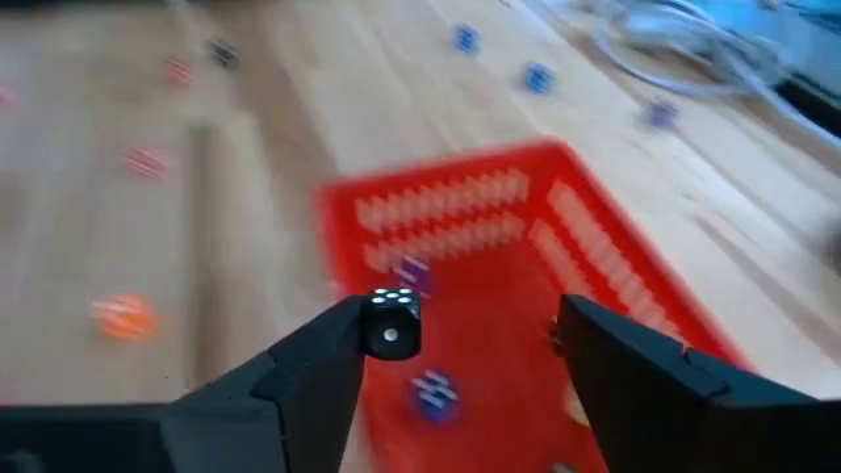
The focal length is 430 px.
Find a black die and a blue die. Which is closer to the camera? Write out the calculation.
Black die: at (392, 306), depth ~ 9.6 cm
Blue die: at (434, 386), depth ~ 16.9 cm
Depths: 9.6 < 16.9
Answer: black die
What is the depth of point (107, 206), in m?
0.234
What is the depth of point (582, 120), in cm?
29.6
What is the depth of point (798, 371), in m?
0.181
